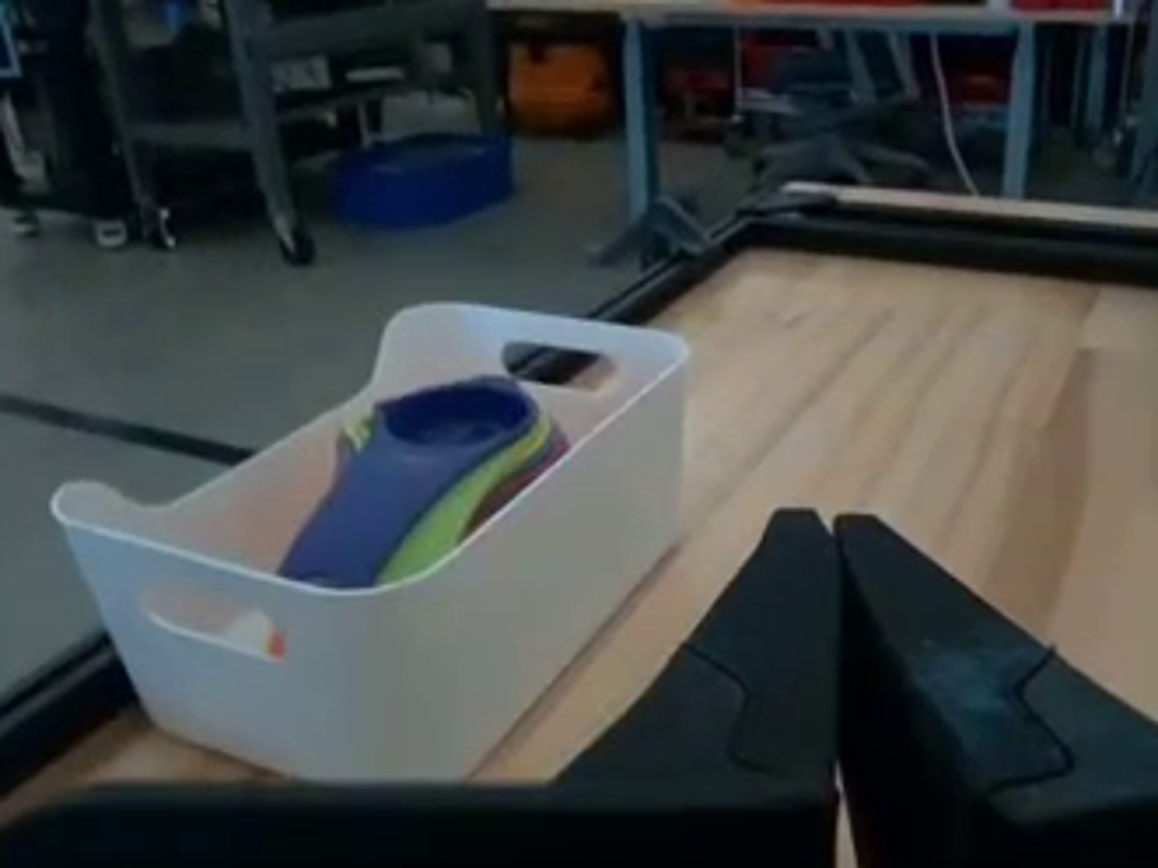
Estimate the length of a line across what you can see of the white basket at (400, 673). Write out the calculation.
True size ~ 20.0 cm
Opposite edges: (140, 695), (684, 414)
Size in the image = sqrt((684 - 140)**2 + (695 - 414)**2) = 612 px
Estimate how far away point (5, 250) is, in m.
3.842
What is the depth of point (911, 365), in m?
0.602
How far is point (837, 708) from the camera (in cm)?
7.0
